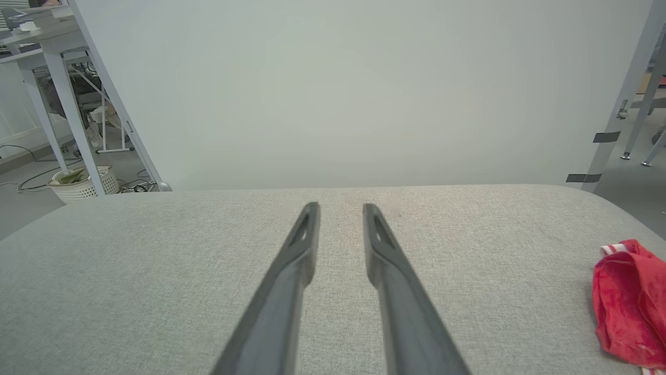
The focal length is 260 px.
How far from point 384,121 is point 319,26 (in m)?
0.24

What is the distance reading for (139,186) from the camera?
1425mm

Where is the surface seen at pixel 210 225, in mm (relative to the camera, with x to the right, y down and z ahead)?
(-185, 58, 385)

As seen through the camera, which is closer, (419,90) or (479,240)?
(479,240)

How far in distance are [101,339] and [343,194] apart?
0.35 metres

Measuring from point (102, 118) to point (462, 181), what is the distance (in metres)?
2.47

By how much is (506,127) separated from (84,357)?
72.9 centimetres

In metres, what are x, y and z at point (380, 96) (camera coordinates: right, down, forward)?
(0.104, -0.197, 0.554)

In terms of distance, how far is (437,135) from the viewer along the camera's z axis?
569 mm

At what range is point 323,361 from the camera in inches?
8.05

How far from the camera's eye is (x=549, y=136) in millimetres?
517

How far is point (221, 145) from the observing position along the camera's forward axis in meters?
0.72

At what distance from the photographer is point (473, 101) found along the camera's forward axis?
517 millimetres

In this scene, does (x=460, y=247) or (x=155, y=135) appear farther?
(x=155, y=135)

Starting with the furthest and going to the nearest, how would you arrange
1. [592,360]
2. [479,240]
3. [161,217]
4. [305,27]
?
1. [305,27]
2. [161,217]
3. [479,240]
4. [592,360]

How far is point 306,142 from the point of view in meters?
0.66

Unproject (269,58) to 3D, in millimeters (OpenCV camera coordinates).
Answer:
(-140, -287, 565)

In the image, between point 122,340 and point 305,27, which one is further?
point 305,27

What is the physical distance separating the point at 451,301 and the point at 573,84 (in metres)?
0.51

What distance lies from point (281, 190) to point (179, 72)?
17.50 inches

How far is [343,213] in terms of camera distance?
0.38 m

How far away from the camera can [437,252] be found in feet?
0.96

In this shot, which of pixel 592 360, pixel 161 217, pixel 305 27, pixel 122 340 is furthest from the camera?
pixel 305 27
